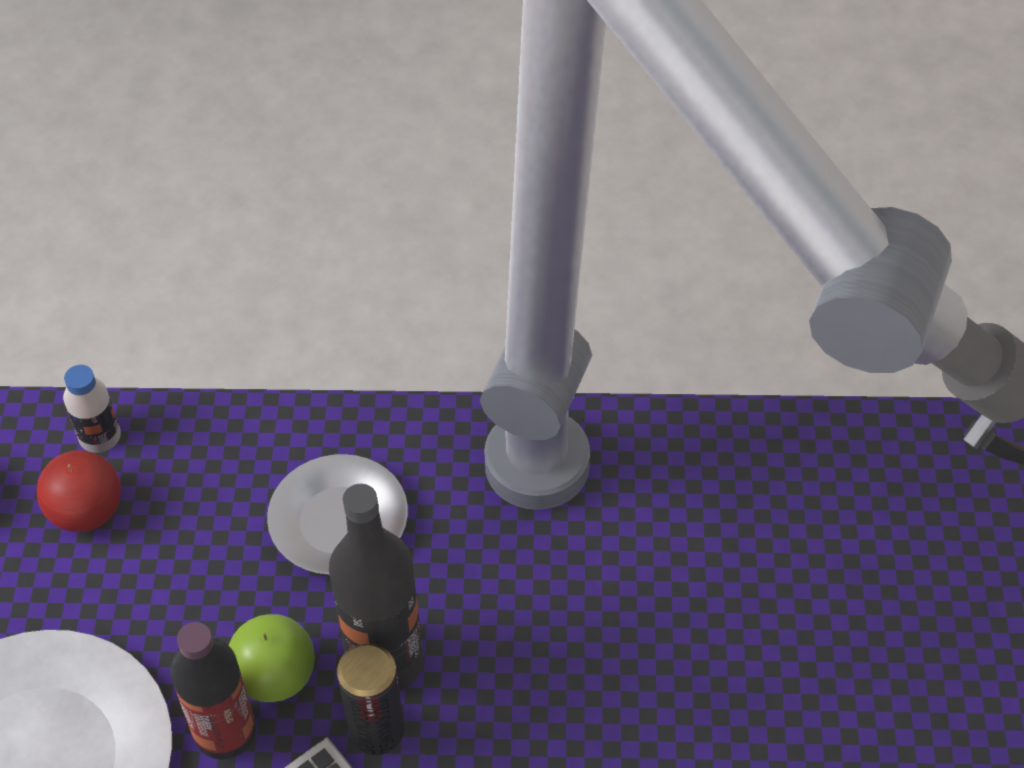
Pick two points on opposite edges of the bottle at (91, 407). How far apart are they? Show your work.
Physical size: about 4.4 cm
Opposite edges: (69, 415), (110, 401)
Size in pixels = sqrt((110 - 69)^2 + (415 - 401)^2) = 43 px
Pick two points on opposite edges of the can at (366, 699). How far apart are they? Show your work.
Physical size: about 5.1 cm
Opposite edges: (344, 704), (399, 693)
Size in pixels = sqrt((399 - 344)^2 + (704 - 693)^2) = 56 px
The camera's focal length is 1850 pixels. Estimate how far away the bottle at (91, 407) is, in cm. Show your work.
Depth = focal length * physical size / size in pixels = 1850 * 4.4 / 43 = 189.3 cm
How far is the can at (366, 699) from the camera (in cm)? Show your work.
Depth = focal length * physical size / size in pixels = 1850 * 5.1 / 56 = 168.5 cm
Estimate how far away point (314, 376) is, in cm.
305.8
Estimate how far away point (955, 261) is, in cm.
317.9
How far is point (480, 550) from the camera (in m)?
1.90
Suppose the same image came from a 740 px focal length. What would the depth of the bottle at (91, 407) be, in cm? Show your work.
Depth = focal length * physical size / size in pixels = 740 * 4.4 / 43 = 75.7 cm
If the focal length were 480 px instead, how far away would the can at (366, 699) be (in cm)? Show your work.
Depth = focal length * physical size / size in pixels = 480 * 5.1 / 56 = 43.7 cm
